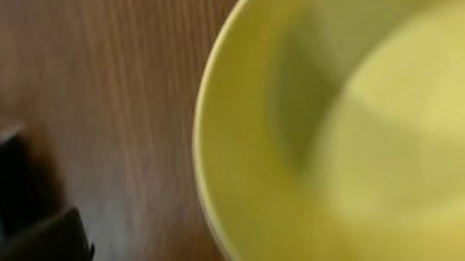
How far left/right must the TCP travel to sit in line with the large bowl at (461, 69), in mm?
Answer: Right by 55 millimeters.
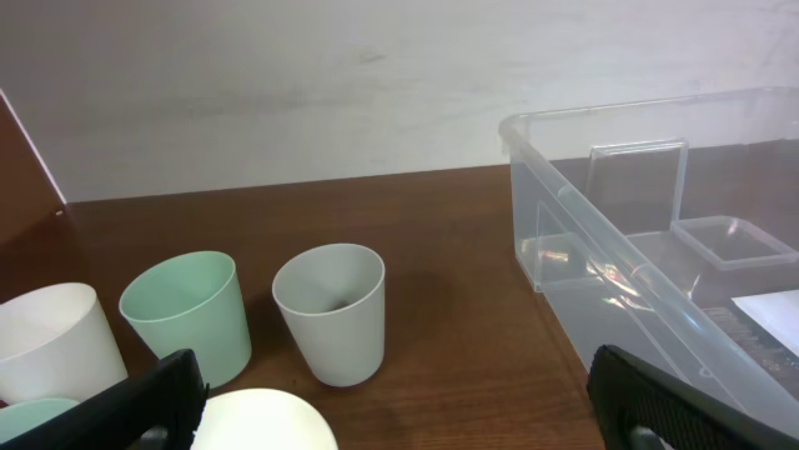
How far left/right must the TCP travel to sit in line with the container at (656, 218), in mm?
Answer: Right by 262 millimeters.
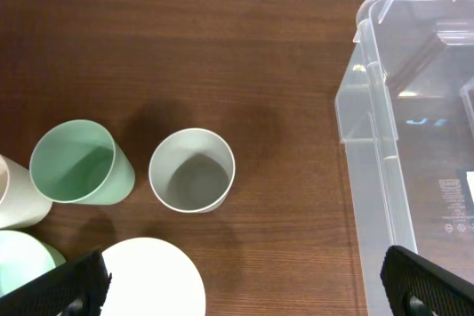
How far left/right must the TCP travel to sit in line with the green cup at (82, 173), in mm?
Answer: Left by 187 millimeters.
